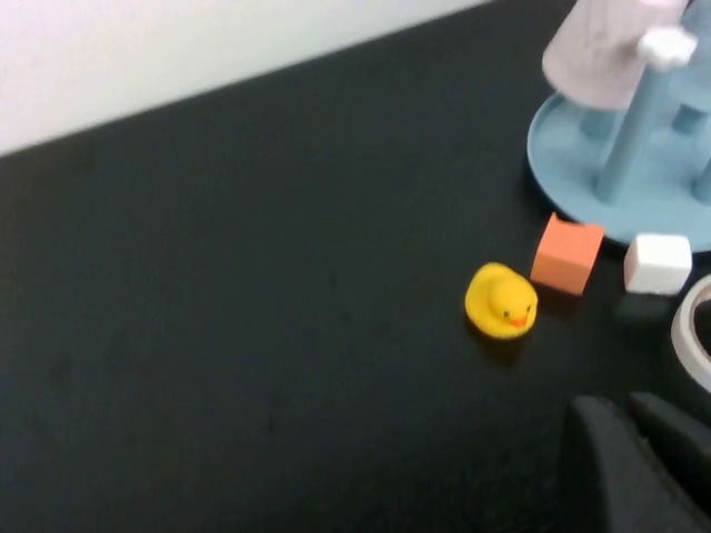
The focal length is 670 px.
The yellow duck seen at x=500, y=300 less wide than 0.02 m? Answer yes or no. no
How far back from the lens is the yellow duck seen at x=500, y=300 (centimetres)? 44.4
